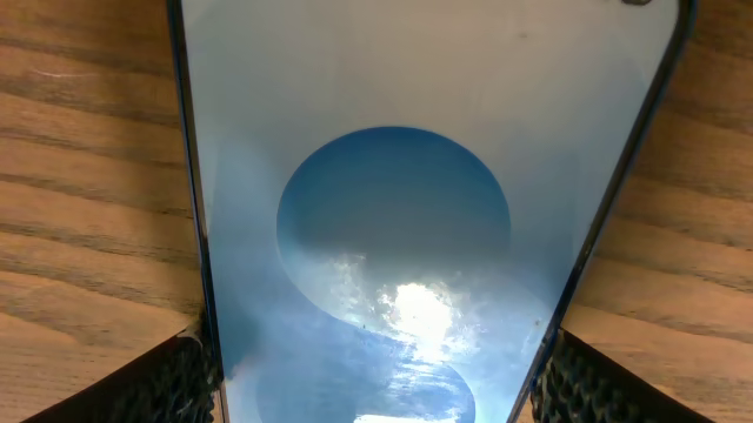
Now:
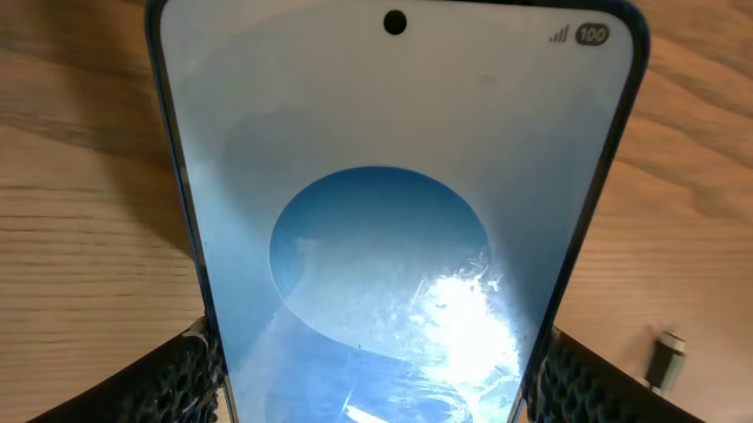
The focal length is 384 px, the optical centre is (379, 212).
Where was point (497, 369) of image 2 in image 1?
moved
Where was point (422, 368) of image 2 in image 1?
moved
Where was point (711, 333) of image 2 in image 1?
out of view
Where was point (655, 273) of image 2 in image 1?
out of view
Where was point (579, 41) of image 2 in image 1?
moved
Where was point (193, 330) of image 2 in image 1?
on the gripper
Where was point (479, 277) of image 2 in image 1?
moved
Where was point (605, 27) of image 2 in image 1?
out of view
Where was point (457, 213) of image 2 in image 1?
moved
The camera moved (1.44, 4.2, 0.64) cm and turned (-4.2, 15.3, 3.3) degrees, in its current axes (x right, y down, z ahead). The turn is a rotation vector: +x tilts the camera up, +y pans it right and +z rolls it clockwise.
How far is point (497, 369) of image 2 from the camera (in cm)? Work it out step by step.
Match in image 1: it moved, so can't triangulate
Depth ≈ 8.7 cm
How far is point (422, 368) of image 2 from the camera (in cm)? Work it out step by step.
Match in image 1: it moved, so can't triangulate
Depth ≈ 8.7 cm
